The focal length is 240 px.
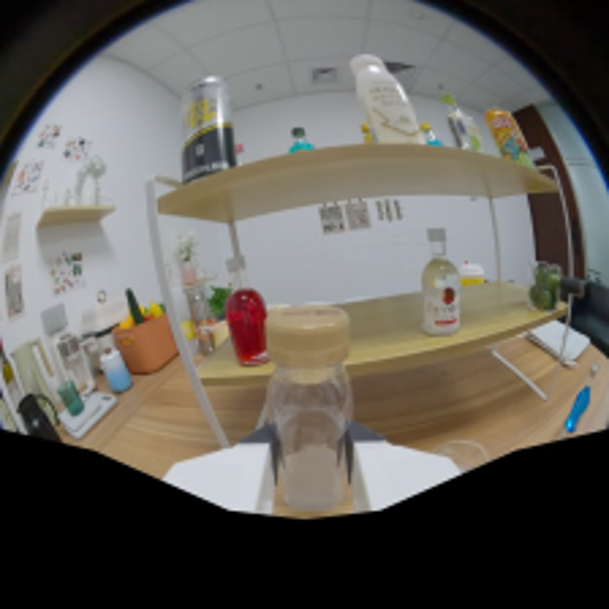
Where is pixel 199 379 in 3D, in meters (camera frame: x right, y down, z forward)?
(-0.099, 0.069, 0.202)

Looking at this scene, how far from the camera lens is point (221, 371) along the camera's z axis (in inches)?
8.33

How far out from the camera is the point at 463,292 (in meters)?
0.312

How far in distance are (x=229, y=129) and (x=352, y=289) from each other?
1907 mm

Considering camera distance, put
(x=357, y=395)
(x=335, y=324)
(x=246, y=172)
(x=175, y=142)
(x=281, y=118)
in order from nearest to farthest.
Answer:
(x=335, y=324)
(x=246, y=172)
(x=357, y=395)
(x=175, y=142)
(x=281, y=118)

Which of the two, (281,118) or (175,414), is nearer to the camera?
(175,414)

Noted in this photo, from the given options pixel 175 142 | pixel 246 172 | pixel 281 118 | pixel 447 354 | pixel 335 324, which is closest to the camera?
pixel 335 324

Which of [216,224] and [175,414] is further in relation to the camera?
[216,224]

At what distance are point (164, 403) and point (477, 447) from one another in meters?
0.548

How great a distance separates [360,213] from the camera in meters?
1.842

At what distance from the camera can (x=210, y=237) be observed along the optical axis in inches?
72.19

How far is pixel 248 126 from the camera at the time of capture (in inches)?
66.77

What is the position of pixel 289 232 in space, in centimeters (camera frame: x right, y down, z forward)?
(-12.7, -62.0, 193.0)

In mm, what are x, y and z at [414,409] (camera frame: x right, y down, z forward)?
(168, 158, 312)

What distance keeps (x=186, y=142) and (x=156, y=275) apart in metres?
1.198

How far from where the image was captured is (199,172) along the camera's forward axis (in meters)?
0.164

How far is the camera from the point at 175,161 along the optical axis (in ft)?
4.175

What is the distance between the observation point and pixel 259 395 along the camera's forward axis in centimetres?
43.2

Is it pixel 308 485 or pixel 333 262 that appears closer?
pixel 308 485

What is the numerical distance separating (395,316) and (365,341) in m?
0.072

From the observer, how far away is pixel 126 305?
2.187ft

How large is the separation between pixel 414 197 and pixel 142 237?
6.732 feet

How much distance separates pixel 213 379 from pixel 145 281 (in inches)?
44.41
